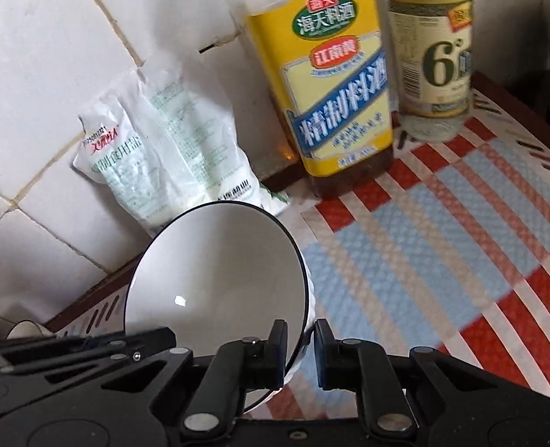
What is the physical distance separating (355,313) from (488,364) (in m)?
0.096

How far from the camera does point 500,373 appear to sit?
0.152 meters

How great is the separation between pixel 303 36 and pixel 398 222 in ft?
0.480

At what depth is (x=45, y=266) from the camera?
0.257 metres

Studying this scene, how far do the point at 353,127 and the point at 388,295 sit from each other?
11.3 centimetres

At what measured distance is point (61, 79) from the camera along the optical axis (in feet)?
0.536

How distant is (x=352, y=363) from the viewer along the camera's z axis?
3.57 inches

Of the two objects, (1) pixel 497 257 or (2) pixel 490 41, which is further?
(2) pixel 490 41

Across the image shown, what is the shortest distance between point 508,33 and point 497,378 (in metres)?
0.398

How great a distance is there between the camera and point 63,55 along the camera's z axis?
153mm

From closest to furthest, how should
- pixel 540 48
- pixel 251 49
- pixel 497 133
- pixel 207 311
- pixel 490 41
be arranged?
pixel 207 311
pixel 251 49
pixel 497 133
pixel 490 41
pixel 540 48

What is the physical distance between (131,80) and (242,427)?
0.687 feet

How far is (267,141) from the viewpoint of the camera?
26.6 cm

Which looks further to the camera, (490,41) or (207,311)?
(490,41)

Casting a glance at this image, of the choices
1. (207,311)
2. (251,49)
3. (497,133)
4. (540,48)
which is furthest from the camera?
(540,48)

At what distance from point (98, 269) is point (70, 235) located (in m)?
0.055

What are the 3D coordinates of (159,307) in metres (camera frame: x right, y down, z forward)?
(-0.067, 0.047, 0.178)

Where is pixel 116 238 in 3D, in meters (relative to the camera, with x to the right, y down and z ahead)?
(-0.146, 0.011, 0.277)

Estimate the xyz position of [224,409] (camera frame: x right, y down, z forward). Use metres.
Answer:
(-0.011, 0.038, 0.059)

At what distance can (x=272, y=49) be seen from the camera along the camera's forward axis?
153 mm

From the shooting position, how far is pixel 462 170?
235mm

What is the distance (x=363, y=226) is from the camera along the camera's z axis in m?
0.237
